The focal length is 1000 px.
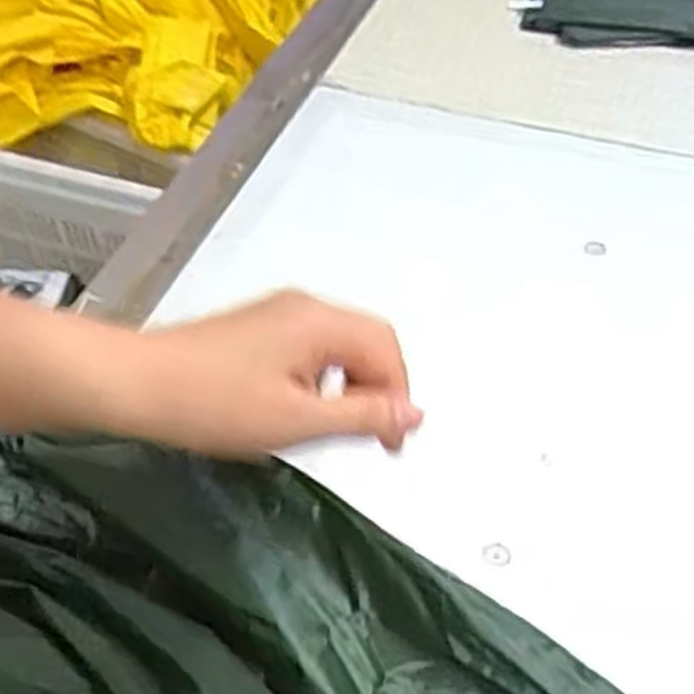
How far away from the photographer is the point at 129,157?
1419 millimetres

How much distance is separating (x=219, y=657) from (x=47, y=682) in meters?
0.07

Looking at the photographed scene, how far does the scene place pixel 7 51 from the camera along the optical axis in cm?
139.0

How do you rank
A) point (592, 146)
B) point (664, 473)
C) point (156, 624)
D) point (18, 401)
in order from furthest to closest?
point (664, 473), point (592, 146), point (156, 624), point (18, 401)

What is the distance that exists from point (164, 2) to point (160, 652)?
123.6 centimetres

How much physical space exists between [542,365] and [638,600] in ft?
0.74

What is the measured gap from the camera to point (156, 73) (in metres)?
1.41

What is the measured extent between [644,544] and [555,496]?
0.09m

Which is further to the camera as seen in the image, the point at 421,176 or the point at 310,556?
the point at 421,176

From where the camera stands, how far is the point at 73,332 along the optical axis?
14.19 inches

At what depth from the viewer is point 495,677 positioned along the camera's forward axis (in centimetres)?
40.8

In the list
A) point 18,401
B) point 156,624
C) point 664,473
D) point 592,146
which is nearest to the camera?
point 18,401

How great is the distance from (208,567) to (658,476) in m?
0.51

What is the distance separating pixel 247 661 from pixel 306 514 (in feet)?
0.24

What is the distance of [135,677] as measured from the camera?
1.249 feet

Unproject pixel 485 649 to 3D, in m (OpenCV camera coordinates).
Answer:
(0.058, 0.126, 0.403)

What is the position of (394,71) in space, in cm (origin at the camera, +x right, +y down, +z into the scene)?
(4.8, -27.2, 102.3)

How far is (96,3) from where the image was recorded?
55.53 inches

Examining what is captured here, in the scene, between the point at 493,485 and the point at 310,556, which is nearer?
the point at 310,556

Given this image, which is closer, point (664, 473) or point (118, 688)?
point (118, 688)

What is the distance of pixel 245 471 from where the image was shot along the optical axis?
45.1cm

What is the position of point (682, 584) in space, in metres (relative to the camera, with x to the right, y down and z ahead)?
(0.283, 0.201, 0.821)

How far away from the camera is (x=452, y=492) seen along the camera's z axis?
2.828 feet
